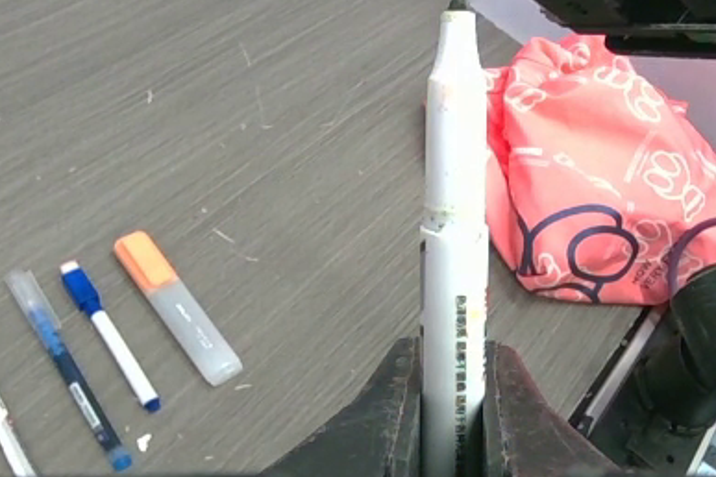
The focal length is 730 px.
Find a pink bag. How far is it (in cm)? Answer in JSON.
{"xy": [602, 172], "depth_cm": 56.8}
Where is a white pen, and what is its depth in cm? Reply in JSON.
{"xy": [454, 235], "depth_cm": 10.2}
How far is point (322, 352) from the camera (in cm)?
48.0
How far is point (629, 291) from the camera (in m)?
0.572
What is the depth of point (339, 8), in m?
0.672
